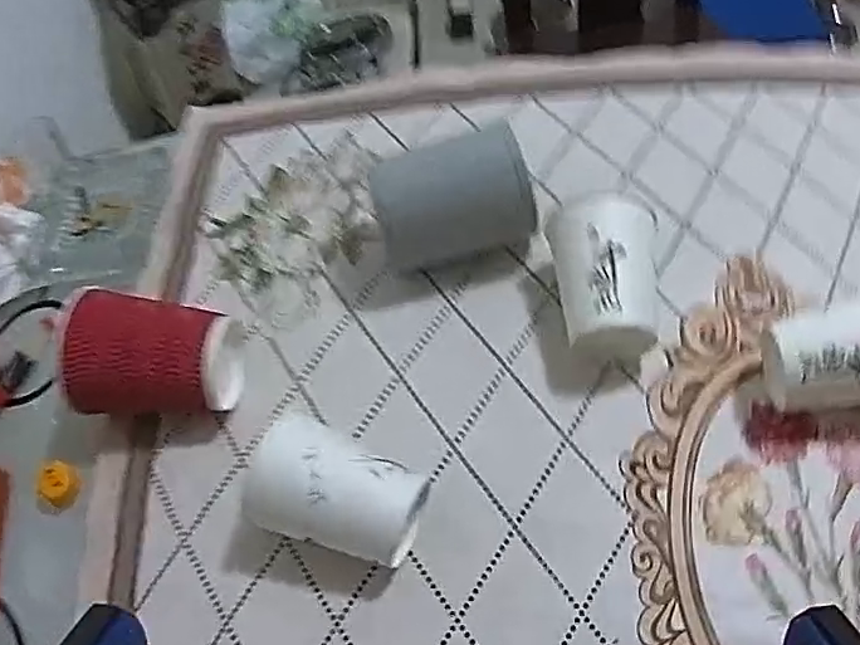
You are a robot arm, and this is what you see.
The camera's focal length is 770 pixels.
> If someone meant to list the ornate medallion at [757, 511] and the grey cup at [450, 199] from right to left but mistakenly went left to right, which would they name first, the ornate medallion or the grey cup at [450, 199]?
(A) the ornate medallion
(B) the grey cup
(B)
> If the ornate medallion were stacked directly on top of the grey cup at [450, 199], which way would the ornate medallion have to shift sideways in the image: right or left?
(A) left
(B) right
(A)
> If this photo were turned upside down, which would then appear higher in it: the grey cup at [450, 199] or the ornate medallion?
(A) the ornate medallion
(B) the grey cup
(A)
